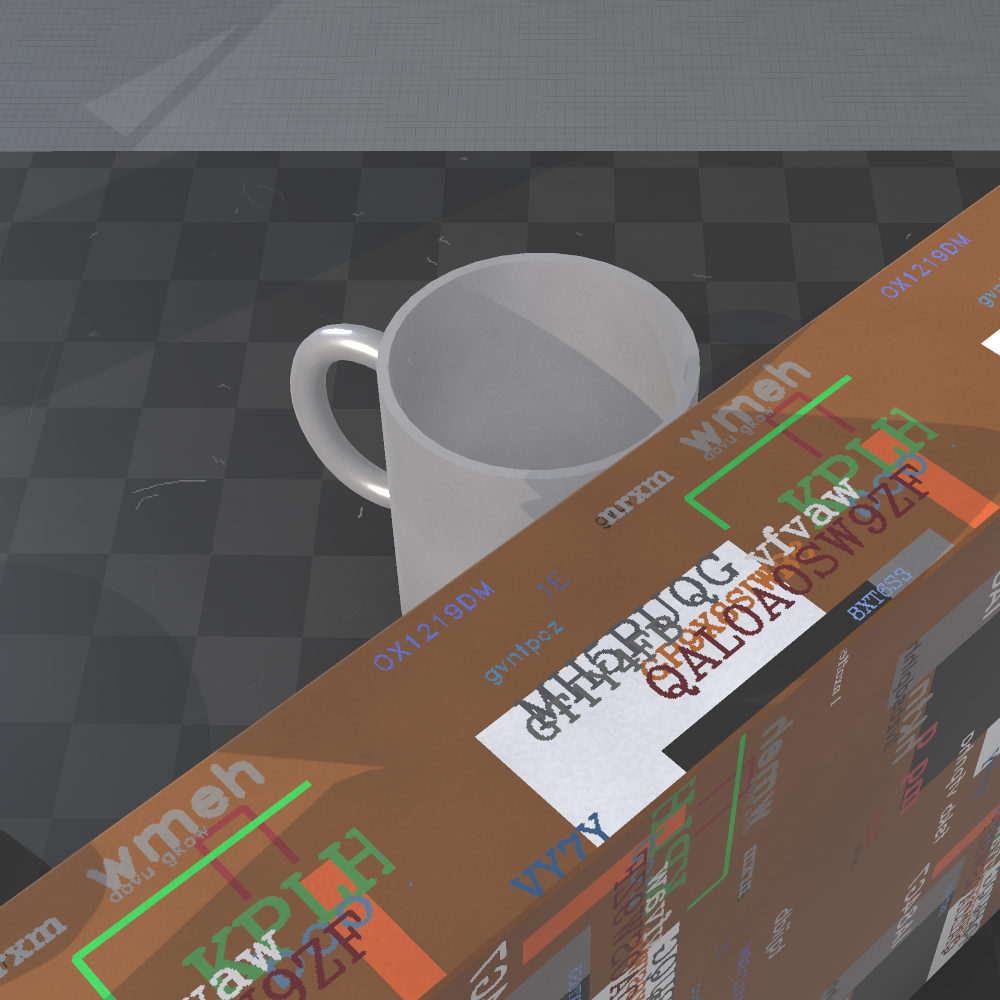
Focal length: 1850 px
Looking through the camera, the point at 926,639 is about 306 millimetres away.
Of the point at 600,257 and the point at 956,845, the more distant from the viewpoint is the point at 600,257.
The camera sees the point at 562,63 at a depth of 2179 millimetres.
